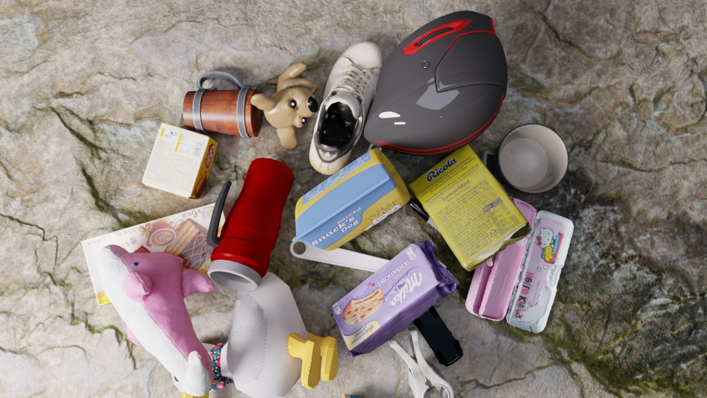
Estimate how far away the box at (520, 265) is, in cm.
84.1
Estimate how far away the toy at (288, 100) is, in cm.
83.7
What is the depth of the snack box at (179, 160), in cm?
83.8
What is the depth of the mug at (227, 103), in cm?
84.4
